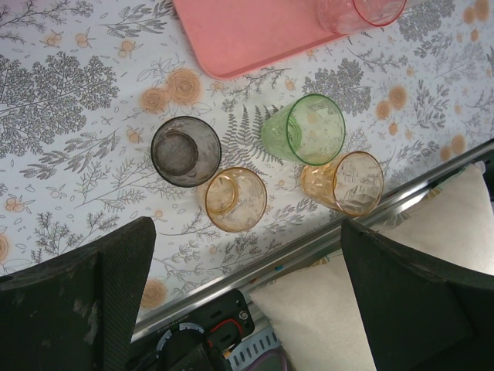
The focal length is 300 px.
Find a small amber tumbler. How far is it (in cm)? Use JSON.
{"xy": [347, 185], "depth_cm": 42.1}
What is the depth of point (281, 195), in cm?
44.4
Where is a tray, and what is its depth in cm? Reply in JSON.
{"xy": [237, 36], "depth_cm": 39.8}
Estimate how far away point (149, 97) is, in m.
0.366
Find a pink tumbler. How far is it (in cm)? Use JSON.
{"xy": [343, 17], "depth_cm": 39.8}
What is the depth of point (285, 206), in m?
0.448
